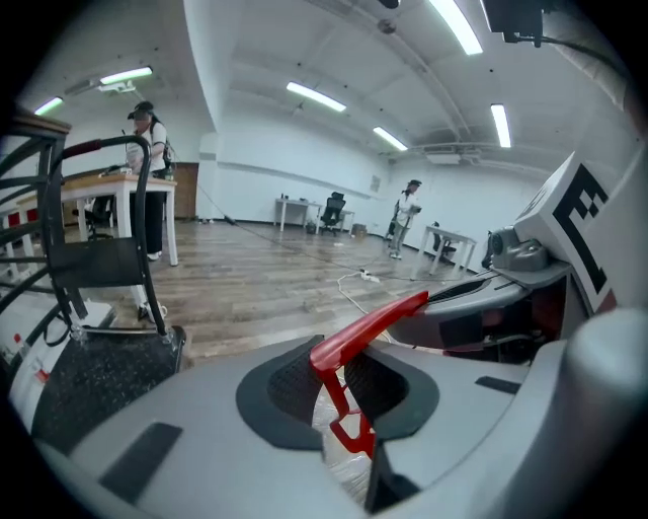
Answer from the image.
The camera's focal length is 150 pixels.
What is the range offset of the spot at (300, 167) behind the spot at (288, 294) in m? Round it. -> Close to 2.8 m.
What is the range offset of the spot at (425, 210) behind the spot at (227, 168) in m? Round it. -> Close to 1.2 m.
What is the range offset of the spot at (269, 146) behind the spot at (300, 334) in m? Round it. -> Close to 2.5 m.
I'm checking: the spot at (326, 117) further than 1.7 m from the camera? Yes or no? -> Yes
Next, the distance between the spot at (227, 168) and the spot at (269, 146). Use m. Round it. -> Close to 1.2 m.
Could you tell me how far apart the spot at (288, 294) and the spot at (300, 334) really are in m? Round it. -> Approximately 0.4 m.
